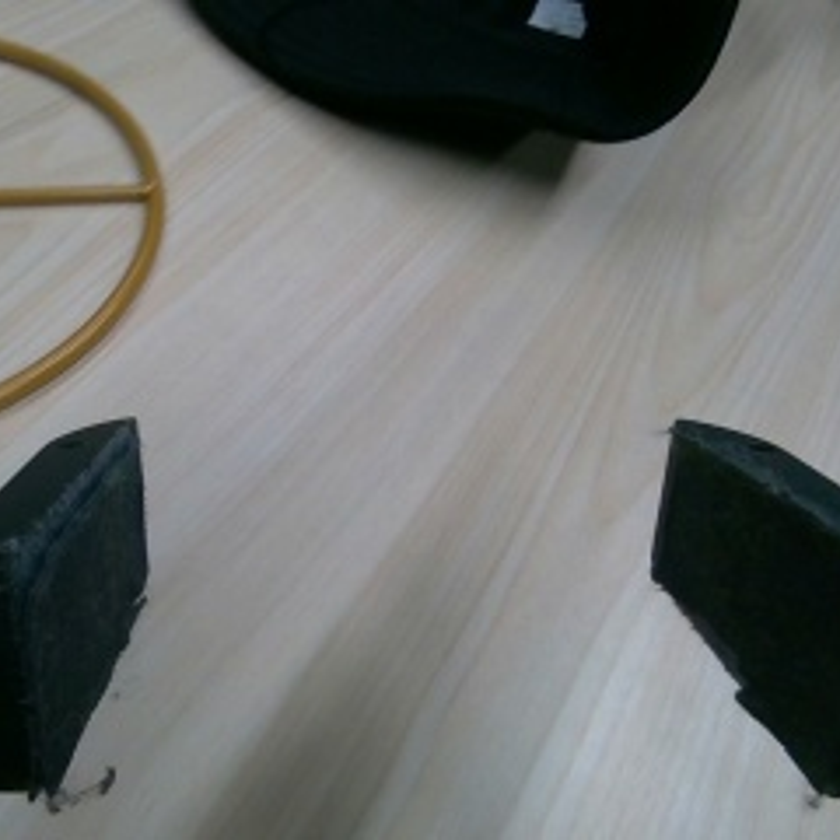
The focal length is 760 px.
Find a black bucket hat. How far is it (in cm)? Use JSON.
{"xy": [589, 68], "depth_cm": 25.4}
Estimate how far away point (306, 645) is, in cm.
15.2
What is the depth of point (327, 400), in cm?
18.5
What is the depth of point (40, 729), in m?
0.068
